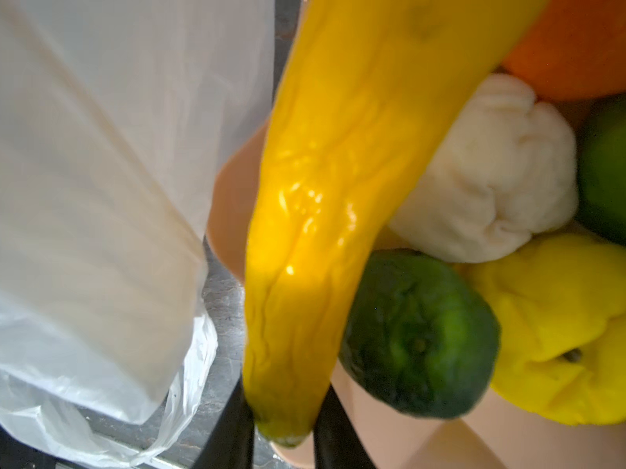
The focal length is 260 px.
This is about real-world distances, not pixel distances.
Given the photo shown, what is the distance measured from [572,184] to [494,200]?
2.7 centimetres

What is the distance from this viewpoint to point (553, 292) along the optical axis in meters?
0.10

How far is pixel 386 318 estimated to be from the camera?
8.4 centimetres

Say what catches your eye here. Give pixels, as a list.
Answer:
- banana (332, 183)

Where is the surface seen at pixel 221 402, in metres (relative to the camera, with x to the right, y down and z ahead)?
(-0.070, 0.119, 0.193)

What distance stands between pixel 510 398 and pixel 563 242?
58mm

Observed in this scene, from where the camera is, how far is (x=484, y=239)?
0.10m

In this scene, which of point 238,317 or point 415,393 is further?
point 238,317

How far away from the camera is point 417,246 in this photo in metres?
0.10

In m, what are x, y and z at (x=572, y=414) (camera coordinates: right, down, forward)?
(0.090, 0.059, 0.103)

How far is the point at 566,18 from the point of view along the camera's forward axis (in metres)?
0.08

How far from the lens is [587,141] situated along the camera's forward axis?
9.5cm

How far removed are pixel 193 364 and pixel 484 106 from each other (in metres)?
0.20

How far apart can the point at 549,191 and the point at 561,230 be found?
0.092 feet

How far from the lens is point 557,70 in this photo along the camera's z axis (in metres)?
0.09

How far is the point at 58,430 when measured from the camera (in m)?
0.15

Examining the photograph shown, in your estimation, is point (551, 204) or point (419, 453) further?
point (419, 453)
